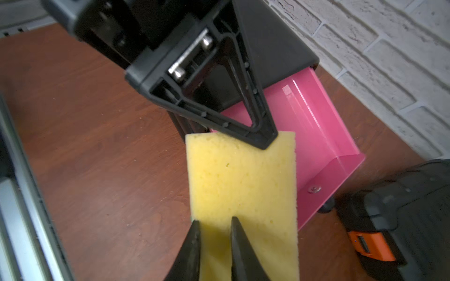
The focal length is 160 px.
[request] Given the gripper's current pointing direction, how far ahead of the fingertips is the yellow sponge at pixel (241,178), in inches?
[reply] 0.4 inches
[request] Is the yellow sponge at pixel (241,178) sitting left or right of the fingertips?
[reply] Right
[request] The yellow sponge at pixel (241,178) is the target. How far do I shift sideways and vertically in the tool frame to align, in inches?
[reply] Right 0.5 inches and up 1.1 inches
